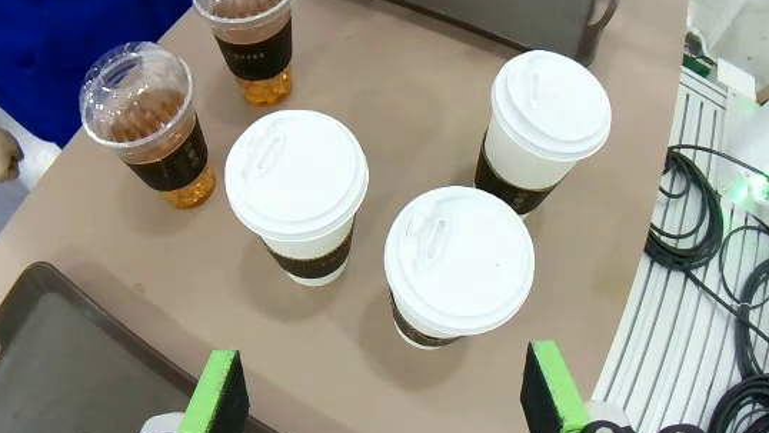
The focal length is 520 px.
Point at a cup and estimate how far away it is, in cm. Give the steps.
Pixel: (296, 169)
Opposite edges: (257, 233), (358, 145)
Size in the image = sqrt((358 - 257)^2 + (233 - 145)^2) = 134 px
Physical size ≈ 8.3 cm
Depth = focal length * physical size / size in the image = 520 * 8.3 / 134 = 32.2 cm
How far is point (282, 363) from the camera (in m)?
0.422
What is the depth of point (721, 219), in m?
0.615
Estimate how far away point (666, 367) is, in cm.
54.5
